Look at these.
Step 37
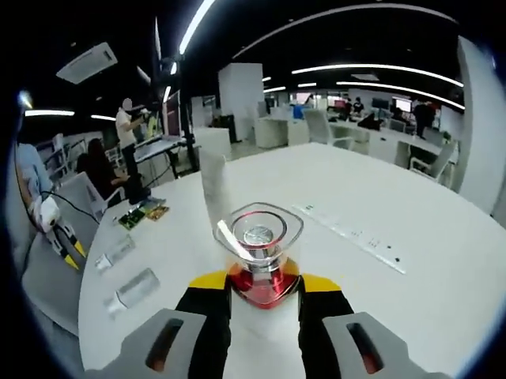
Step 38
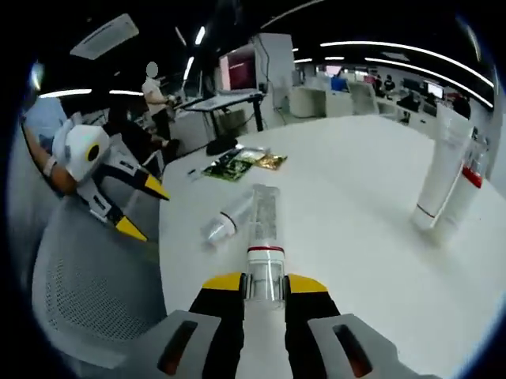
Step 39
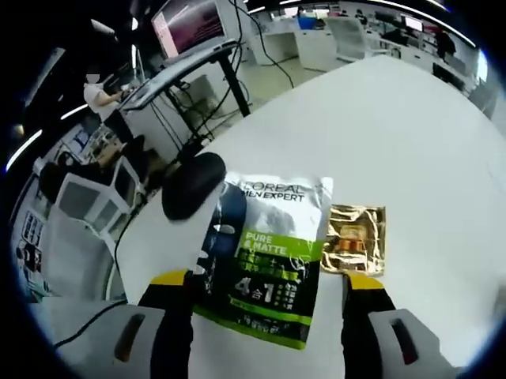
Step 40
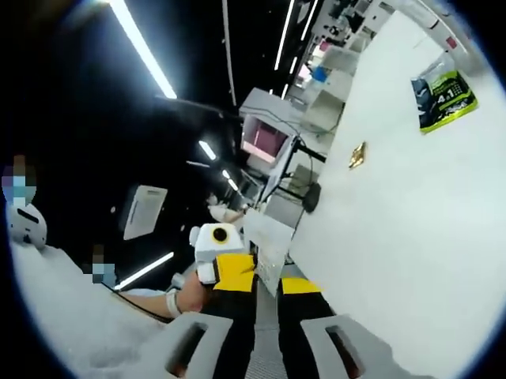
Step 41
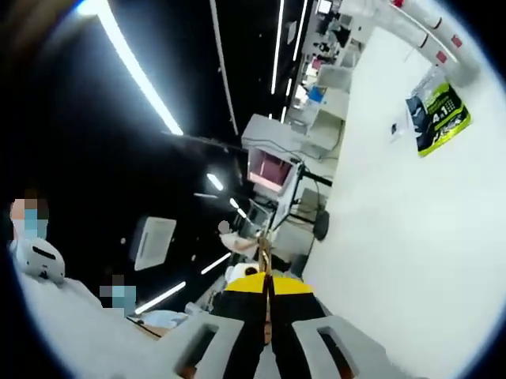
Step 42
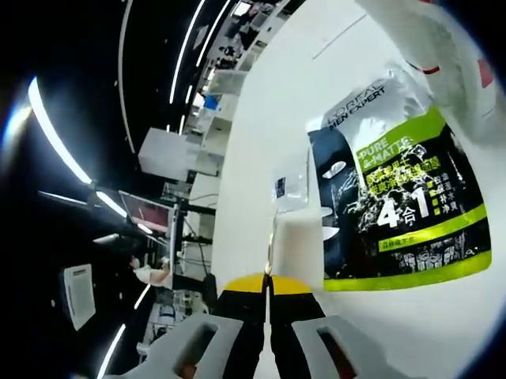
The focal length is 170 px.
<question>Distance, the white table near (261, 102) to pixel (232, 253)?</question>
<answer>13.5 inches</answer>
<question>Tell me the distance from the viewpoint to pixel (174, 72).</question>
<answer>130.7 inches</answer>
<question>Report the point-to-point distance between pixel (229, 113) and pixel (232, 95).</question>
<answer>31.3 inches</answer>
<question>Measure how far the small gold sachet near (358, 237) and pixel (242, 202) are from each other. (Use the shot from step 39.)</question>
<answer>4.5 inches</answer>
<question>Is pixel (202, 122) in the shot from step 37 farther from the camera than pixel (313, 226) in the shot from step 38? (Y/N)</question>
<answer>Y</answer>
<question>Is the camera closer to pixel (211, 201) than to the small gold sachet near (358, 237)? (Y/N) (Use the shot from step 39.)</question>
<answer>N</answer>
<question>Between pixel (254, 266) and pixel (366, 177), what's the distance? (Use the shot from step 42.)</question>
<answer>7.2 inches</answer>
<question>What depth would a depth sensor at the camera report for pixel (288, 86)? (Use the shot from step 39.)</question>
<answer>67.2 inches</answer>
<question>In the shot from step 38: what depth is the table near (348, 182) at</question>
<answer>11.4 inches</answer>
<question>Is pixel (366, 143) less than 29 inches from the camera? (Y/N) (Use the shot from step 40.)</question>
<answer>Y</answer>
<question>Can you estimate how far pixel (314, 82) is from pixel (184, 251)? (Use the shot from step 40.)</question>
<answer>221.4 inches</answer>
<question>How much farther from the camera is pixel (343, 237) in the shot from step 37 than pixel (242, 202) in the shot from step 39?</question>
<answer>4.5 inches</answer>
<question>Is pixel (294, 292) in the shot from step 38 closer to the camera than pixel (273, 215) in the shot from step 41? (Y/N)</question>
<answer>Y</answer>
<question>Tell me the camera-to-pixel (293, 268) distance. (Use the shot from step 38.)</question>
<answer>7.0 inches</answer>
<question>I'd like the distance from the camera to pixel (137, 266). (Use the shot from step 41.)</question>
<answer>76.7 inches</answer>
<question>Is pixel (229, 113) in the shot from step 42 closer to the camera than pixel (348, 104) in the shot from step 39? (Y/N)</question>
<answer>N</answer>
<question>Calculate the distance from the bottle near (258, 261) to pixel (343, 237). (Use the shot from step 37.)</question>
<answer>10.3 inches</answer>
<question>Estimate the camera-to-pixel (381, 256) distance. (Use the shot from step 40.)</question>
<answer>6.1 inches</answer>
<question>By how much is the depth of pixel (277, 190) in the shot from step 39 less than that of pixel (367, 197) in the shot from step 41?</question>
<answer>5.3 inches</answer>
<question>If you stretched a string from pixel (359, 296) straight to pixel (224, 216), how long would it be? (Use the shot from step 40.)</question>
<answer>86.7 inches</answer>
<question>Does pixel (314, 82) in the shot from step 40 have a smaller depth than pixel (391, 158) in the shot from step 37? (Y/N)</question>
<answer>N</answer>
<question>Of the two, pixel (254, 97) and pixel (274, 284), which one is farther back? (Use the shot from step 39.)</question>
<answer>pixel (254, 97)</answer>
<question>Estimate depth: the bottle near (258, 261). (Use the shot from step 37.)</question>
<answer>2.9 inches</answer>
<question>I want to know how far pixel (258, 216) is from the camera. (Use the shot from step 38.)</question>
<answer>5.7 inches</answer>
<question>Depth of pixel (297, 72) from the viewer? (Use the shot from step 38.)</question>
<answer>112.8 inches</answer>
